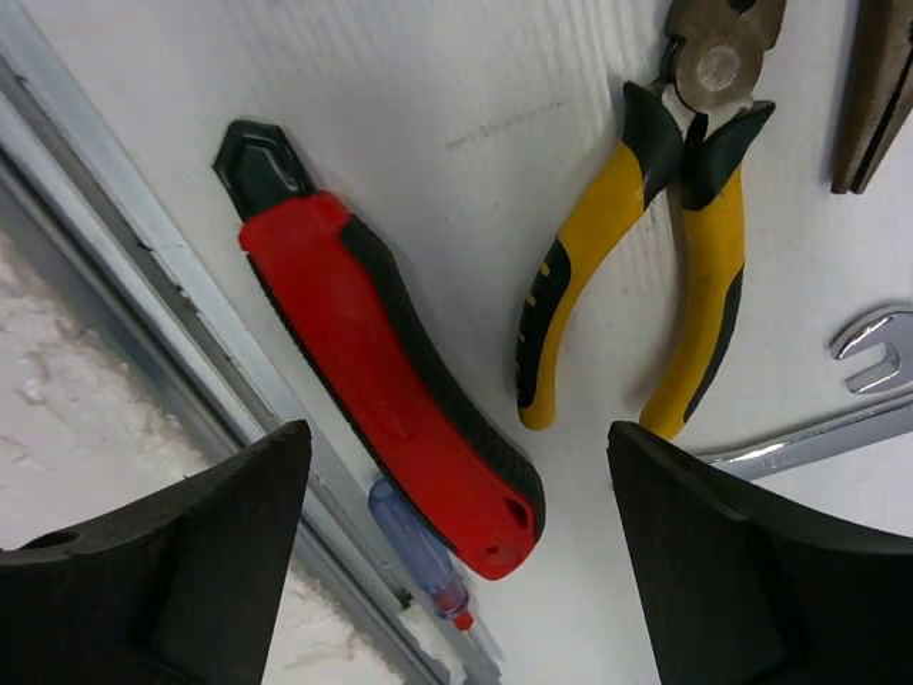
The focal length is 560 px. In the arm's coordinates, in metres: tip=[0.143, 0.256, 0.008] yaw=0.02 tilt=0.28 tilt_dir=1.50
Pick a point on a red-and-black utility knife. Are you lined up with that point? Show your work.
Red-and-black utility knife: at (385, 386)
Going straight down, the gripper lands at: (455, 402)
Gap right in the picture ≈ -0.019 m
Gap up in the picture ≈ 0.009 m
Picture right, in the arm's axes = (cos(yaw), sin(yaw)) = (cos(0.02), sin(0.02)) = (1.000, 0.020)
Picture up, in the arm's axes = (-sin(yaw), cos(yaw)) = (-0.020, 1.000)
Move = gap right * picture right + gap up * picture up = -0.019 * (1.000, 0.020) + 0.009 * (-0.020, 1.000) = (-0.019, 0.009) m
Goal = tip + move = (0.143, 0.256) + (-0.019, 0.009) = (0.124, 0.265) m
Length of the move = sqrt((-0.019)^2 + 0.009^2) = 0.021 m
Lined up (within 0.02 m)? 0.021 >= 0.02, so no
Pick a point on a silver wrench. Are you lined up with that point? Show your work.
Silver wrench: at (856, 414)
Going straight down, the gripper lands at: (455, 402)
Gap right in the picture ≈ 0.133 m
Gap up in the picture ≈ -0.019 m
Picture right, in the arm's axes = (cos(yaw), sin(yaw)) = (cos(0.02), sin(0.02)) = (1.000, 0.020)
Picture up, in the arm's axes = (-sin(yaw), cos(yaw)) = (-0.020, 1.000)
Move = gap right * picture right + gap up * picture up = 0.133 * (1.000, 0.020) + (-0.019) * (-0.020, 1.000) = (0.133, -0.016) m
Goal = tip + move = (0.143, 0.256) + (0.133, -0.016) = (0.276, 0.240) m
Length of the move = sqrt(0.133^2 + (-0.016)^2) = 0.134 m
Lined up (within 0.02 m)? 0.134 >= 0.02, so no
